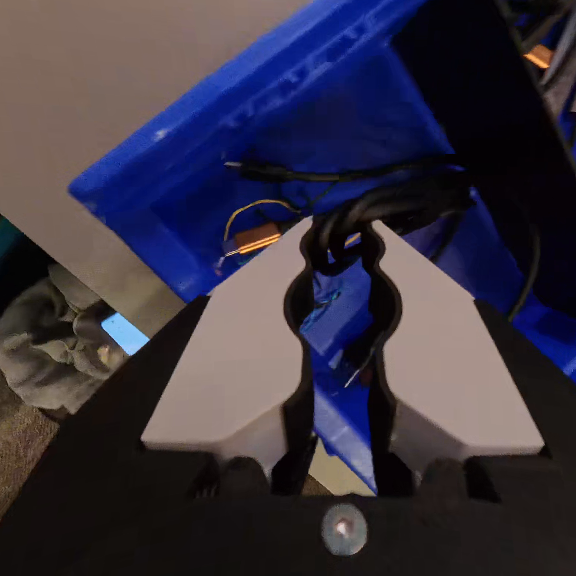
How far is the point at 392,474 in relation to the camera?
0.581ft

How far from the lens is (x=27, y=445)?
97.3cm

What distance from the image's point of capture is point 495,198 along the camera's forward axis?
173 millimetres

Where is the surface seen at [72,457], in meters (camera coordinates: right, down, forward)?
(-0.032, 0.026, 0.069)

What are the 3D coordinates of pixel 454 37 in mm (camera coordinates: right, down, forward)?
(61, -91, 128)

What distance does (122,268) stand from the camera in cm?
19.8

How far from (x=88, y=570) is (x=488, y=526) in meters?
0.05

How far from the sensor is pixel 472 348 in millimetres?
77

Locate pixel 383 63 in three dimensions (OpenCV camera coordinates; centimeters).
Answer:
(5.0, -11.4, 18.4)

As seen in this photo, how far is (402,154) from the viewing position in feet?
0.65

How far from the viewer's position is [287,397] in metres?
0.07

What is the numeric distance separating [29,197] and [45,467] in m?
0.15

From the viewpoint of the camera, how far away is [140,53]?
0.570 feet

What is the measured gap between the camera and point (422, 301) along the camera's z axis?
9.0 centimetres
